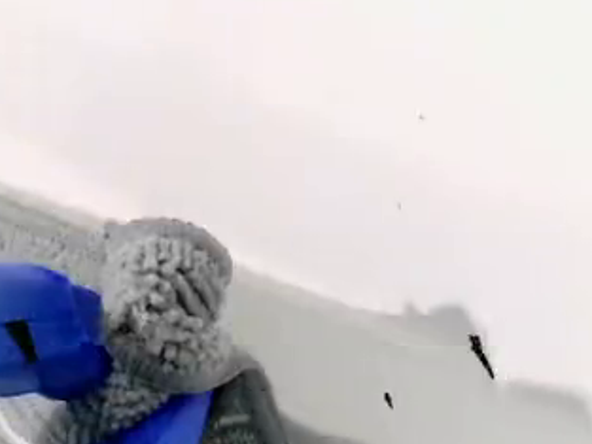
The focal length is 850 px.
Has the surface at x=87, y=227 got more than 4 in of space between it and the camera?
Yep

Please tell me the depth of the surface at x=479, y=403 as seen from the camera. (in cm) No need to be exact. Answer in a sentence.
The camera is separated from the surface at x=479, y=403 by 16 cm.

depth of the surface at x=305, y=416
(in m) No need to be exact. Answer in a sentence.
The camera sees the surface at x=305, y=416 at a depth of 0.17 m.

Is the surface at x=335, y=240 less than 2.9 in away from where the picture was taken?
Nope

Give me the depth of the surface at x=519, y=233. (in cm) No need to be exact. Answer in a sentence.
The camera is separated from the surface at x=519, y=233 by 15 cm.

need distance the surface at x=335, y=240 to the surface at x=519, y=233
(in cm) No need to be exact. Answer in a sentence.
The Euclidean distance from the surface at x=335, y=240 to the surface at x=519, y=233 measures 3 cm.

